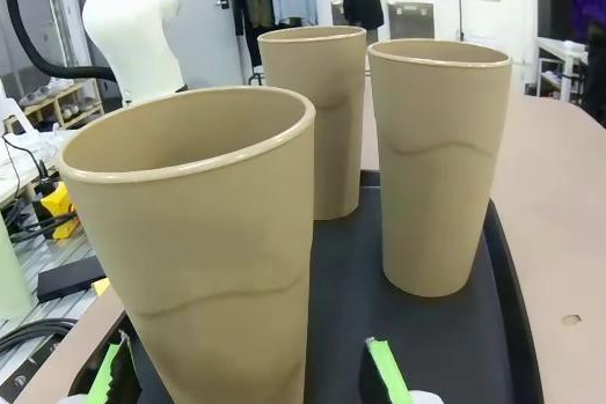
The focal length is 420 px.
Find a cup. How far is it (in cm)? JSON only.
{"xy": [190, 184], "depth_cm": 9.9}
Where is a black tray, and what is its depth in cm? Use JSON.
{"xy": [462, 346], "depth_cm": 22.1}
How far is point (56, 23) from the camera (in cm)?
292.7
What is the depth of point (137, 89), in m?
0.633
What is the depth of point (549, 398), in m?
0.180
